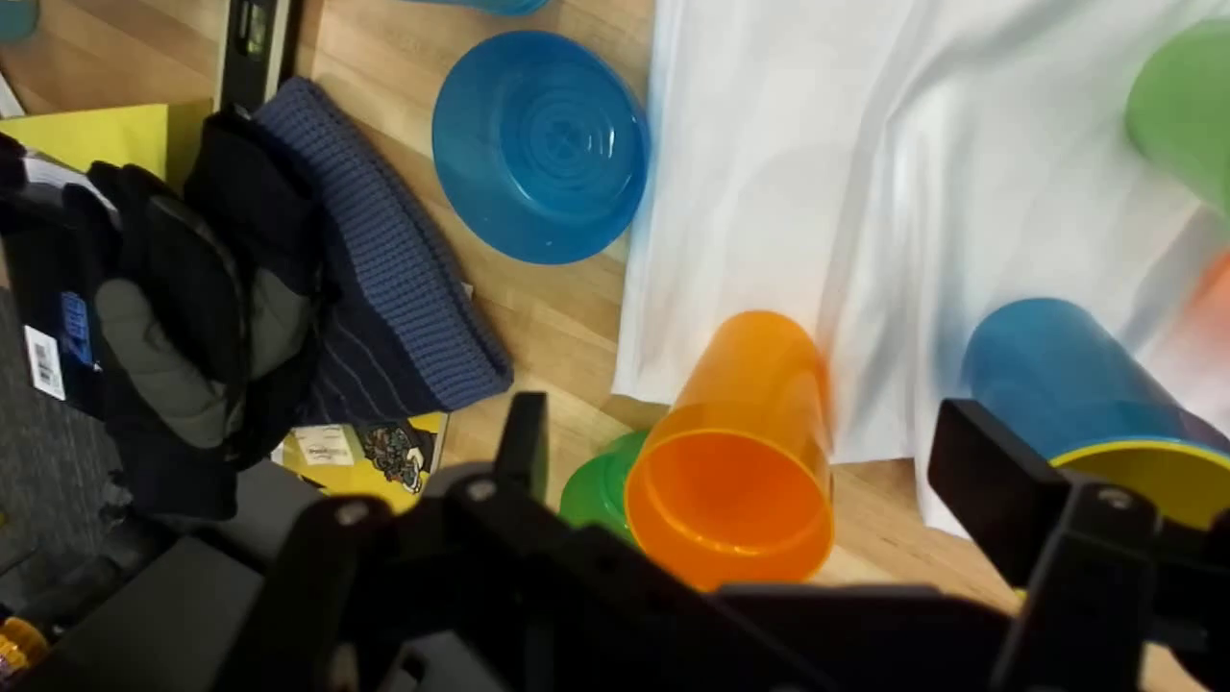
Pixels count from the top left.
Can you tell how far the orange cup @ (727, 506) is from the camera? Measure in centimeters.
34.0cm

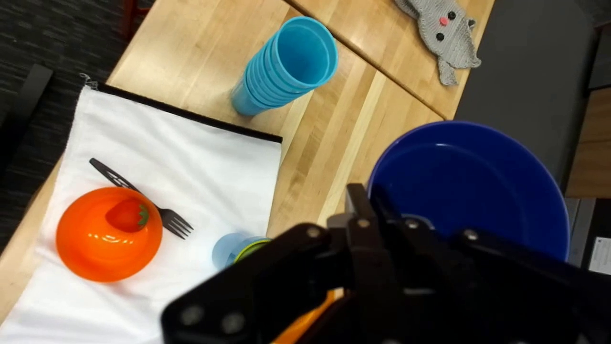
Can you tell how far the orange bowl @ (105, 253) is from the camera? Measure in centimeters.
46.7cm

